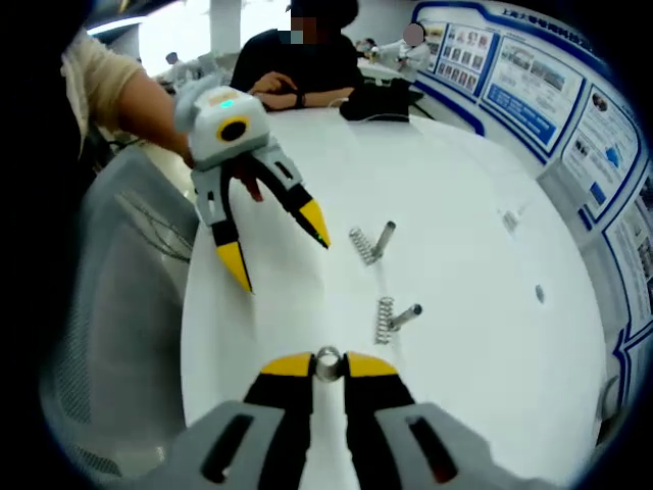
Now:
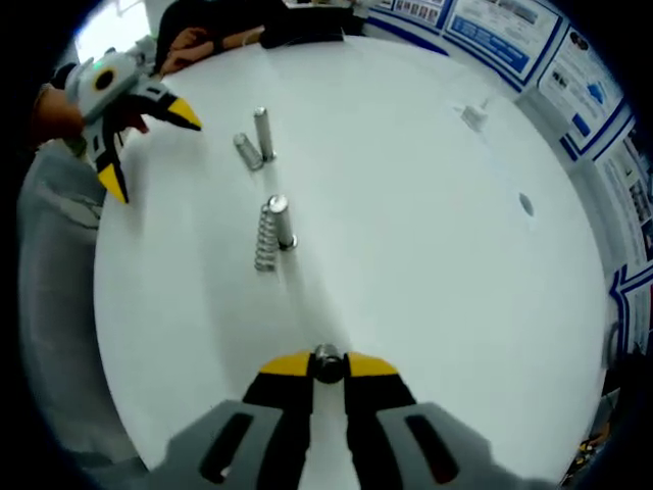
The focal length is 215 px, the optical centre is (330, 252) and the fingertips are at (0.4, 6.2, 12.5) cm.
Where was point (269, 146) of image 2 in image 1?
[384, 247]
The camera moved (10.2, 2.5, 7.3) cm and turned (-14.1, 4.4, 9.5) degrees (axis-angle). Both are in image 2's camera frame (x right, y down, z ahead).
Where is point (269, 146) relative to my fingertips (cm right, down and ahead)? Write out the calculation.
Match in image 1: (384, 247)
Lens distortion: too large to triangulate
Estimated depth ≈ 17.8 cm
Right of the camera ≈ -5.6 cm
Down from the camera ≈ -9.9 cm
Offset = (right, down, depth) - fingertips = (-5.6, -9.9, 17.8) - (0.4, 6.2, 12.5) = (-6.0, -16.1, 5.3) cm
Is that point where the fingertips would close? no
